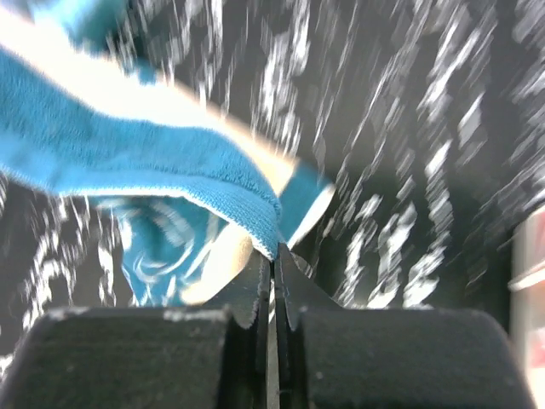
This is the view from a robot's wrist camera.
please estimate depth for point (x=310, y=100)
0.454 m

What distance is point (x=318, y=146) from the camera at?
0.433 m

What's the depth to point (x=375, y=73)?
0.449 m

